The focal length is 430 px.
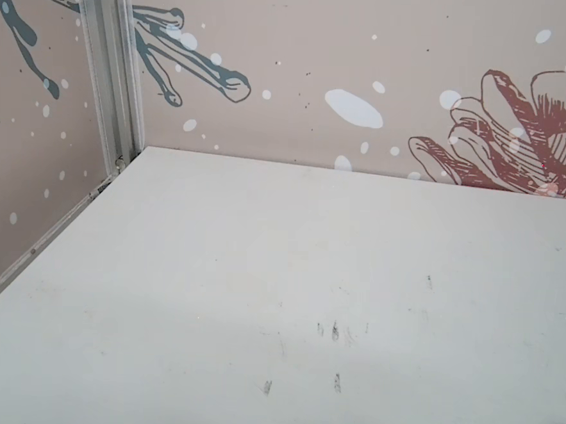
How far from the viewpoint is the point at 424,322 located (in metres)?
0.301

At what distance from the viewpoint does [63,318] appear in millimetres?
271

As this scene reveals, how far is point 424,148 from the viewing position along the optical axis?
49.3 cm

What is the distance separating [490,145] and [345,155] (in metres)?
0.139

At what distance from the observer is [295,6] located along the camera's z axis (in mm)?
448

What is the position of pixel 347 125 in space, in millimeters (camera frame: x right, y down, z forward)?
(65, -88, 493)

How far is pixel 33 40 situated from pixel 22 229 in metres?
0.169

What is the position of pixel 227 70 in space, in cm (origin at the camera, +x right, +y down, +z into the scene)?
(-6.6, -14.9, 48.4)

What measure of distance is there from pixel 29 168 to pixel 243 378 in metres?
0.290

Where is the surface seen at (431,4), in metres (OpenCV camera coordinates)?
(0.131, -0.180, 0.434)

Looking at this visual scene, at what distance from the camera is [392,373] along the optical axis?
266 millimetres

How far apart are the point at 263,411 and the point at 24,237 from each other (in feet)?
0.980

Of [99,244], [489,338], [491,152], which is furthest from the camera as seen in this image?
[491,152]

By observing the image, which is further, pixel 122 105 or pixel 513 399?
pixel 122 105

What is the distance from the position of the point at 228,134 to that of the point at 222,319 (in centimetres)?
28.0

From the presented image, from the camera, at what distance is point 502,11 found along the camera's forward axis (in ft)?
1.413

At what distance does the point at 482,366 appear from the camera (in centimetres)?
27.7

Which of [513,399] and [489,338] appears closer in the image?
[513,399]

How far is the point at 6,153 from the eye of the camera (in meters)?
0.351

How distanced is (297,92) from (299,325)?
0.903 feet

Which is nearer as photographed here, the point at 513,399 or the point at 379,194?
the point at 513,399

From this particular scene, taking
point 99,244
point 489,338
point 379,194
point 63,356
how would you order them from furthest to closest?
1. point 379,194
2. point 99,244
3. point 489,338
4. point 63,356

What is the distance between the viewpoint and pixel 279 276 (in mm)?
326
